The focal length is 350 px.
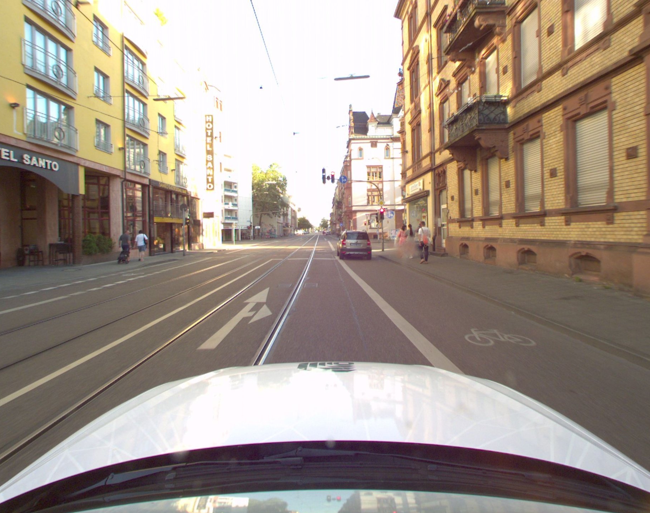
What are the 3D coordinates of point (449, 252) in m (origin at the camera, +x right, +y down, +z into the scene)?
(5.86, -0.23, 16.29)

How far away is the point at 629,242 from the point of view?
6.97 m

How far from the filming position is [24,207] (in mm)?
17888

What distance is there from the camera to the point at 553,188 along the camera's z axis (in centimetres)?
907

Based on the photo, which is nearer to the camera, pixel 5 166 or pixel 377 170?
pixel 5 166

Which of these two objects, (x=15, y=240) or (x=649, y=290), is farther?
(x=15, y=240)

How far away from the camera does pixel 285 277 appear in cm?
1110

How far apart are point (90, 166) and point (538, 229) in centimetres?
2074

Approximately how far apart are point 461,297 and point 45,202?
20221 mm

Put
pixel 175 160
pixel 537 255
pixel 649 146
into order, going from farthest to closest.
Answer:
pixel 175 160 → pixel 537 255 → pixel 649 146

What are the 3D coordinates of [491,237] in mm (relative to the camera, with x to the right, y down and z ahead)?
(5993, -707, 12462)

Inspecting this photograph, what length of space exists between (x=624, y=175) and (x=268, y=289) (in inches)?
321

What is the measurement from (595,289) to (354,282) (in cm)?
556

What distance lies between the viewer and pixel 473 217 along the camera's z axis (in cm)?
1390

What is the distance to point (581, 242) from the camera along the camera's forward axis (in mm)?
8182

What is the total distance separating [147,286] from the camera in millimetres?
9435

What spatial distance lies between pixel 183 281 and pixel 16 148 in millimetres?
9589

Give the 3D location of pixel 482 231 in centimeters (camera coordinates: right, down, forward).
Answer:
(598, -96, 1315)

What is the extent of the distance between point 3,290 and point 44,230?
10.3 meters

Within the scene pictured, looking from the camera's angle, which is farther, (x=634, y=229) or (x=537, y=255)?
(x=537, y=255)

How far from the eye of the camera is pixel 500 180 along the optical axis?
38.3ft

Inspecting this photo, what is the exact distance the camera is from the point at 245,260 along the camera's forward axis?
1842 centimetres

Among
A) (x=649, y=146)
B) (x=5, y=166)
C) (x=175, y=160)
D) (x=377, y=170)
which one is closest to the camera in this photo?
(x=649, y=146)
